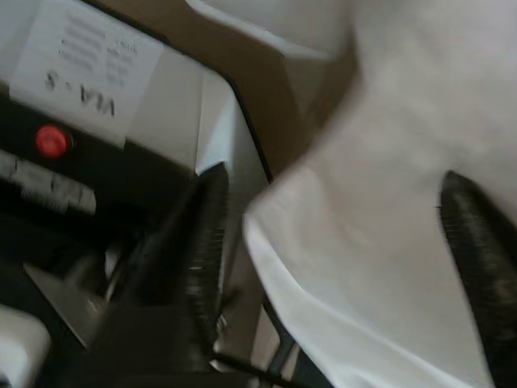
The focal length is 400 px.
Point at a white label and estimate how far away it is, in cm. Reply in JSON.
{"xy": [89, 58], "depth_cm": 35.7}
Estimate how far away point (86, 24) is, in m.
0.35
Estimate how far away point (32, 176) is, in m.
0.38
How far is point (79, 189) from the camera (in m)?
0.39
